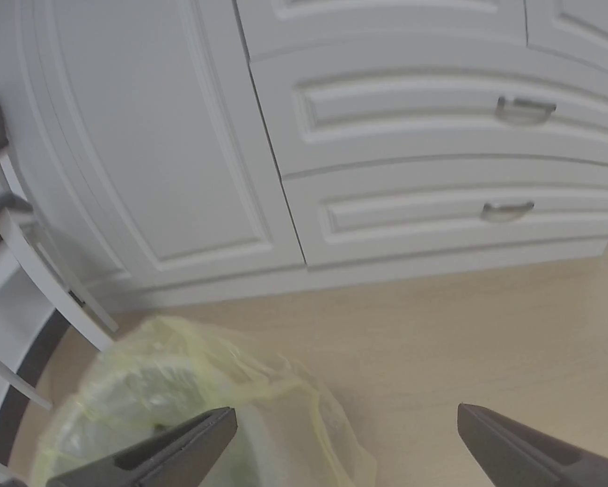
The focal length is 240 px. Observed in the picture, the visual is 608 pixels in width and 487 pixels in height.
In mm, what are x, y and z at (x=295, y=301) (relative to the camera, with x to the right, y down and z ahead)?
(-20, 127, 532)

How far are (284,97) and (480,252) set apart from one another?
46.4 centimetres

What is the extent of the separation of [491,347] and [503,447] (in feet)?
1.26

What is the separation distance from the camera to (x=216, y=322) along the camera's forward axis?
0.54m

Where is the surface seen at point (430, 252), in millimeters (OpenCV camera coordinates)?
(252, 12, 448)

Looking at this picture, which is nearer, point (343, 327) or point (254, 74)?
point (254, 74)

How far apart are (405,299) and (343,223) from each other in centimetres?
20.0

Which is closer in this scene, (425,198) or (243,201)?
(425,198)

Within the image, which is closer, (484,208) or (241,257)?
(484,208)

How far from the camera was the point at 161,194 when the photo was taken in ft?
1.42

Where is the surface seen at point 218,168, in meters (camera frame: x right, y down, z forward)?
(-0.142, -0.126, 0.398)

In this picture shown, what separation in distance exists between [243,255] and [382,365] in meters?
0.34

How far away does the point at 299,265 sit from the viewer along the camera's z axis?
504mm

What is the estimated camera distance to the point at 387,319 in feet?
1.39

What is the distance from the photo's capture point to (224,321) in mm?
535

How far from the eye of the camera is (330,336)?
0.43m

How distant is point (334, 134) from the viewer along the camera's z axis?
1.145ft

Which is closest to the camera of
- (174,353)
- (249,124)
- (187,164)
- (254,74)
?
(174,353)

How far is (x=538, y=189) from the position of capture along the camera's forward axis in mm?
327

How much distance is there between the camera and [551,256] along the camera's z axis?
401 mm

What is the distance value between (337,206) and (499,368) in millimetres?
383

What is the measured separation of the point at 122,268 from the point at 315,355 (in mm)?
531

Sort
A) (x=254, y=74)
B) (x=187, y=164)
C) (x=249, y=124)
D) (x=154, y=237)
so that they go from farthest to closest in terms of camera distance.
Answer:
(x=154, y=237), (x=187, y=164), (x=249, y=124), (x=254, y=74)
